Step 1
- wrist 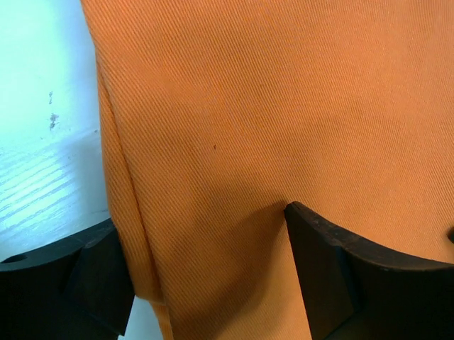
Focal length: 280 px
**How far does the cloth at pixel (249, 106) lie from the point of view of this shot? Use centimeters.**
approx. 12.7 centimeters

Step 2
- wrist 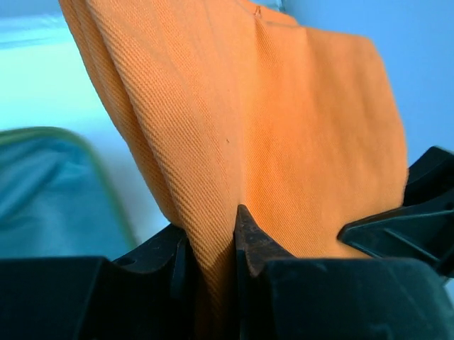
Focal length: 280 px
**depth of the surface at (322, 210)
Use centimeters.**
approx. 19.9 centimeters

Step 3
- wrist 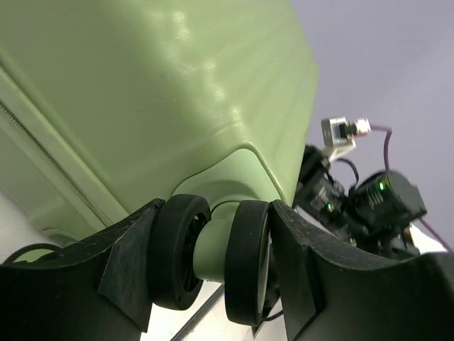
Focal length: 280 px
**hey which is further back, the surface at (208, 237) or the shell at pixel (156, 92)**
the shell at pixel (156, 92)

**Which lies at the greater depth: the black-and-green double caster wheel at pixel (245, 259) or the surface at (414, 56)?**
the surface at (414, 56)

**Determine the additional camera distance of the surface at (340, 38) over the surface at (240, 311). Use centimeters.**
approx. 58.9 centimeters

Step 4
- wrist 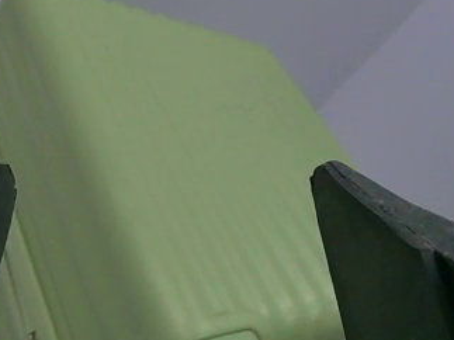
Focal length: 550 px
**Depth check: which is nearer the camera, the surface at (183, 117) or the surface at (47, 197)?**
the surface at (47, 197)

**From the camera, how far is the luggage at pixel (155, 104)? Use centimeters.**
approx. 46.4 centimeters

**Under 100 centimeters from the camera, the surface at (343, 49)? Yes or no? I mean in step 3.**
yes

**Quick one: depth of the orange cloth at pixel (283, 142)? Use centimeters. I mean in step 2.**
approx. 19.0 centimeters

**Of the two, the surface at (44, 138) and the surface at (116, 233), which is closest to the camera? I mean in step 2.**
the surface at (44, 138)

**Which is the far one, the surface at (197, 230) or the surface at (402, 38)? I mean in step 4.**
the surface at (402, 38)

